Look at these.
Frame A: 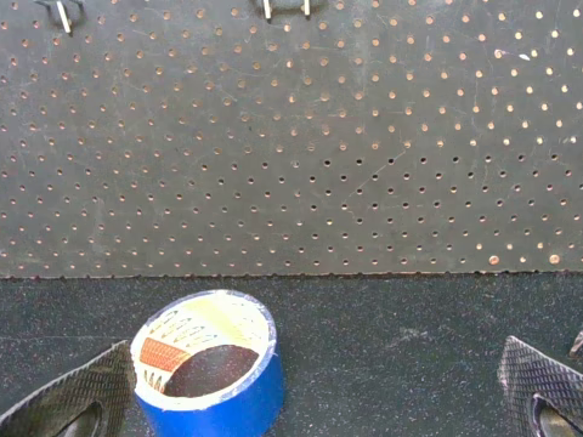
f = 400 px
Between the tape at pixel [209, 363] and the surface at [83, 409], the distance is 224 millimetres.
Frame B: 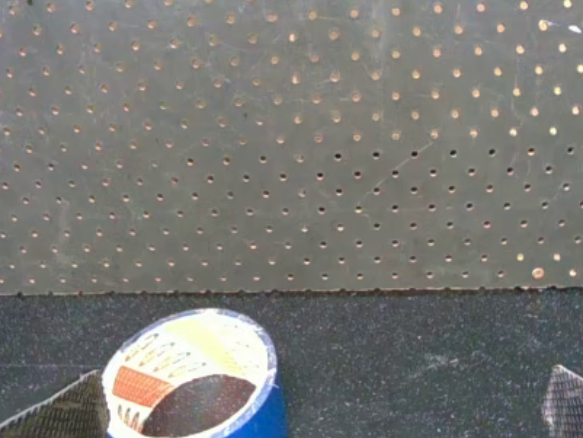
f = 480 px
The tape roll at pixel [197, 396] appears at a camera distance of 290 millimetres.
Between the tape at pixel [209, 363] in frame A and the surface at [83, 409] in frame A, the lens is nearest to the surface at [83, 409] in frame A.
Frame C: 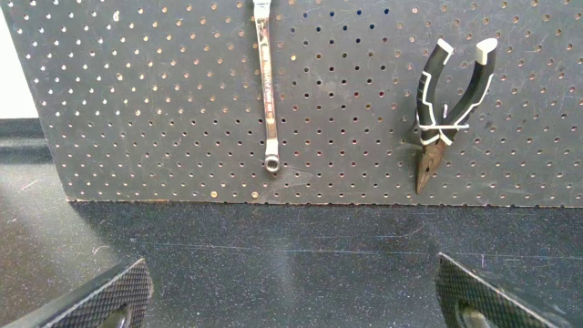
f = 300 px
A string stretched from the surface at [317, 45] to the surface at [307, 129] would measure 87 millimetres.
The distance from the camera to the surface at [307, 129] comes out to 330 millimetres.
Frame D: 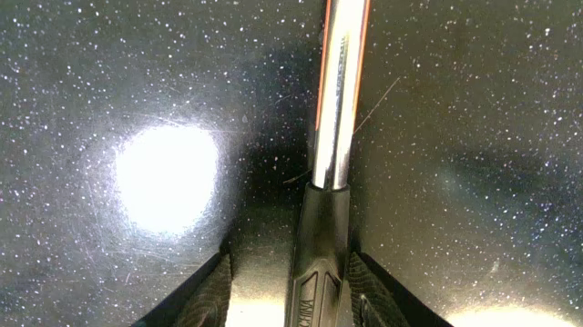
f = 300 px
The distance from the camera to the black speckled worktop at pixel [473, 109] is 87 millimetres.
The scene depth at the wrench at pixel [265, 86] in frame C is 310 millimetres.
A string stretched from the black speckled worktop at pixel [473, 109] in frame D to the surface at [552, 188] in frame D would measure 38 millimetres.
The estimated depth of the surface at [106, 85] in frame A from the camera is 324 millimetres.
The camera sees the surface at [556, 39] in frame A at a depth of 271 millimetres.
